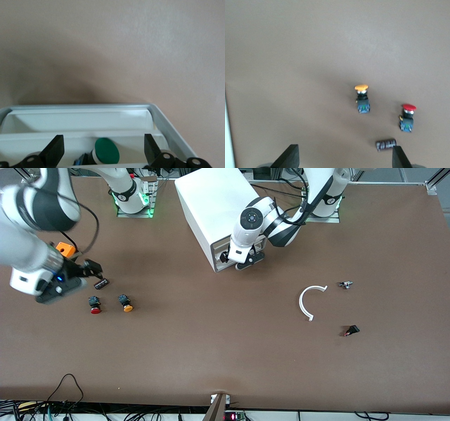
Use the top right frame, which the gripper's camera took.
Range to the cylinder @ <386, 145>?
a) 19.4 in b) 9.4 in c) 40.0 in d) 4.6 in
a)
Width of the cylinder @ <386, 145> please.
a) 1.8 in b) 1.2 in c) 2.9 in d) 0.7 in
b)
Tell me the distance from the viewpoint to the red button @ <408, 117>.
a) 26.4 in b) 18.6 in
b)
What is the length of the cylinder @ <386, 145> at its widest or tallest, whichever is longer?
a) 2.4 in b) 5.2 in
a)
